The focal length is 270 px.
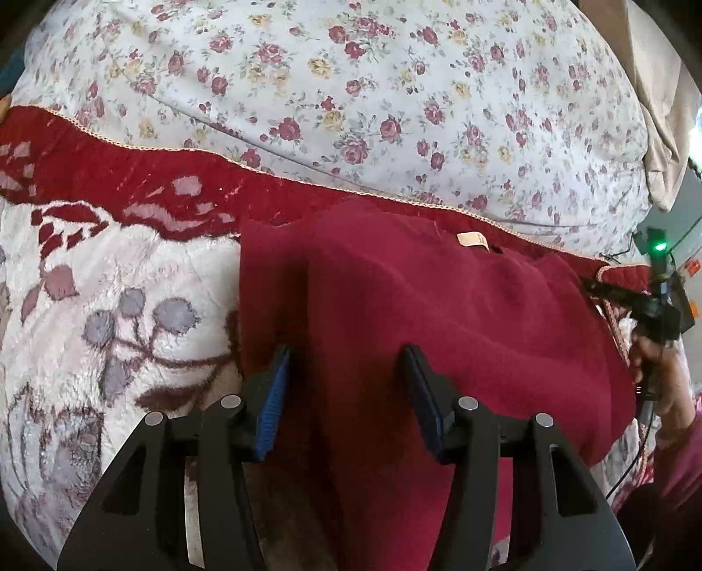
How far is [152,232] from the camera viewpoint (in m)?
0.146

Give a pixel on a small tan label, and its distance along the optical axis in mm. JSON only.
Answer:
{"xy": [472, 240], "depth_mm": 259}

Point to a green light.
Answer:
[659, 246]

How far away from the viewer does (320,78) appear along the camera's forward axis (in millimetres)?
217

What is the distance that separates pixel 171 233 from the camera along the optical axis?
159 millimetres

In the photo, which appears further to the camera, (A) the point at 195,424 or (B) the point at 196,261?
(B) the point at 196,261

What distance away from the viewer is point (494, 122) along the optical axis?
0.870ft

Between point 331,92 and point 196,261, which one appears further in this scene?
point 331,92

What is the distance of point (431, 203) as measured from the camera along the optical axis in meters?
0.317

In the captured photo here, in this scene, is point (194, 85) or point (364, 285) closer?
point (364, 285)

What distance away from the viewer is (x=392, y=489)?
8.6 cm

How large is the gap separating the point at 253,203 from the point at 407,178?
0.177 m

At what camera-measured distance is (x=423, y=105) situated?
0.804 ft

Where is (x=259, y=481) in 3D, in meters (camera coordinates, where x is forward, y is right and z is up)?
(0.092, -0.039, -0.085)

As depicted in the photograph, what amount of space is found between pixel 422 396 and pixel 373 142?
262 millimetres

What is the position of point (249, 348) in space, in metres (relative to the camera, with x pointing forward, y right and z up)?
(0.122, -0.047, -0.029)

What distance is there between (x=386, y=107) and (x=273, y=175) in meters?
0.143

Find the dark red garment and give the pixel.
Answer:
[439,316]

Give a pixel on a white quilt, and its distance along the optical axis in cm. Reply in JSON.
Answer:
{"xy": [373, 88], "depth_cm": 22.9}

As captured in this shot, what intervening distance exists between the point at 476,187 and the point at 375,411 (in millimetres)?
313

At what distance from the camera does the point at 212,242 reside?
16.9cm
